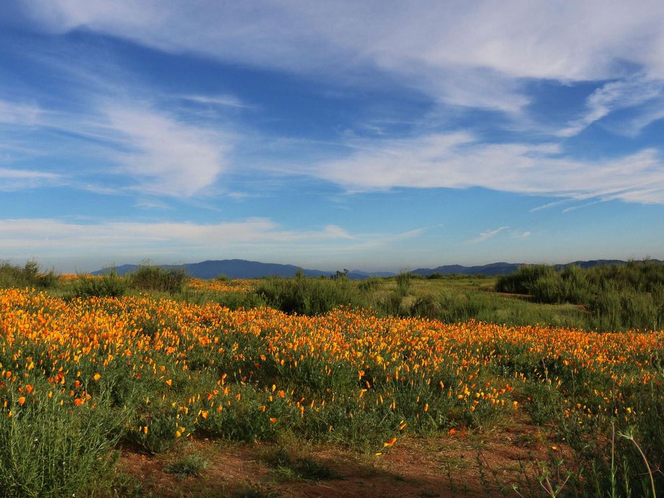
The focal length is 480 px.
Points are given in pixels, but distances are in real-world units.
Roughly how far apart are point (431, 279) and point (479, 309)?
48.4ft

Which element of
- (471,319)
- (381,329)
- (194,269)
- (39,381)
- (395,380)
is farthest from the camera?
(194,269)

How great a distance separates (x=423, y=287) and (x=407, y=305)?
17.7 feet

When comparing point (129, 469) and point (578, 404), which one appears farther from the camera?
point (578, 404)

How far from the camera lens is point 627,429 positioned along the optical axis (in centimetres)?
271

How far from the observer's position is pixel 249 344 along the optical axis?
720 cm

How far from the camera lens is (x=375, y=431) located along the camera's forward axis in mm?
4711

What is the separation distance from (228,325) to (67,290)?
345 inches

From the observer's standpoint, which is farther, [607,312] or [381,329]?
[607,312]

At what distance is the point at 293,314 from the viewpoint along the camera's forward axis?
1142 centimetres

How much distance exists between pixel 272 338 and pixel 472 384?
9.41 feet

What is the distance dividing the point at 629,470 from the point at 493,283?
21.3 metres

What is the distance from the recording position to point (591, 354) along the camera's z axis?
25.5ft

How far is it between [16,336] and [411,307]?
10096 mm

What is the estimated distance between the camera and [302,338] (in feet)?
21.9

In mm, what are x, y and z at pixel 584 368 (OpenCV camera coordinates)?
(3690, 1750, 7004)

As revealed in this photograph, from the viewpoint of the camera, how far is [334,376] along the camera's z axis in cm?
586

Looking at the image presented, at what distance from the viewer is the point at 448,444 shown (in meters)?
4.85

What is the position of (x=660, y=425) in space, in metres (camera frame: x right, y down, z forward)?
(2.13, 1.15, 3.11)

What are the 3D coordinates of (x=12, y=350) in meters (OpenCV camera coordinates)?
(-3.50, 1.12, 5.26)

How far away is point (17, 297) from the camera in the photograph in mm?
9125

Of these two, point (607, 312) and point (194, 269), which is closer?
point (607, 312)

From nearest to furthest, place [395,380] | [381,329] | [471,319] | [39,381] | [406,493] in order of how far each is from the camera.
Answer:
1. [406,493]
2. [39,381]
3. [395,380]
4. [381,329]
5. [471,319]
